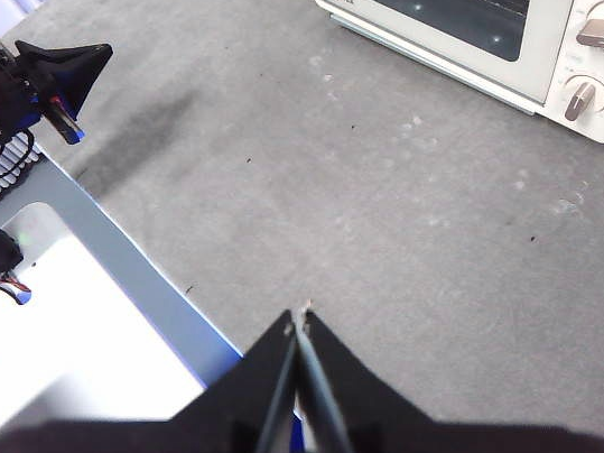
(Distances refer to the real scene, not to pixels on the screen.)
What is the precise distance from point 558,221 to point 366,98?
0.779ft

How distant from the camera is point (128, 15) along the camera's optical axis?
28.53 inches

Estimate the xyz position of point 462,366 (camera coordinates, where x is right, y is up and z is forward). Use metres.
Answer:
(0.134, -0.117, 0.424)

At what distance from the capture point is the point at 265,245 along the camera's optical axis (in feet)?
1.70

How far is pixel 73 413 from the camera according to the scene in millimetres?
478

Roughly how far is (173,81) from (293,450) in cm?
49.0

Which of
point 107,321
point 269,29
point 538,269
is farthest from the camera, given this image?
point 269,29

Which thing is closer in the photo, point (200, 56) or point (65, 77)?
point (65, 77)

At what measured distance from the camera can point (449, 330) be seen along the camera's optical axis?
0.44m

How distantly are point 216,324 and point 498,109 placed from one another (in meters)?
0.36

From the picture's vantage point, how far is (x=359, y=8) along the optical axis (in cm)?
56.2

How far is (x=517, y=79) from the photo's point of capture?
0.47m

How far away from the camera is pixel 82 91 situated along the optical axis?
1.680 feet

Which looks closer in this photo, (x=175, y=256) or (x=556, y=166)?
(x=556, y=166)

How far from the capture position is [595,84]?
404 millimetres

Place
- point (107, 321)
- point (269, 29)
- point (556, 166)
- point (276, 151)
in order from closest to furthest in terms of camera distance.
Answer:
point (556, 166), point (107, 321), point (276, 151), point (269, 29)

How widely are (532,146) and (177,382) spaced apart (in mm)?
408

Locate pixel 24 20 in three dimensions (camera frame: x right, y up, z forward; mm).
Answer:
(-426, 316, 773)

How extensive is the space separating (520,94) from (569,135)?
0.210 ft

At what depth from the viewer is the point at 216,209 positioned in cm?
54.9

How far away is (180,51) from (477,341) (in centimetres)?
51.1

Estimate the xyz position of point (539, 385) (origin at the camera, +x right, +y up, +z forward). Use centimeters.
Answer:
(18.8, -12.6, 40.5)

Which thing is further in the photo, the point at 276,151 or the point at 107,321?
the point at 276,151
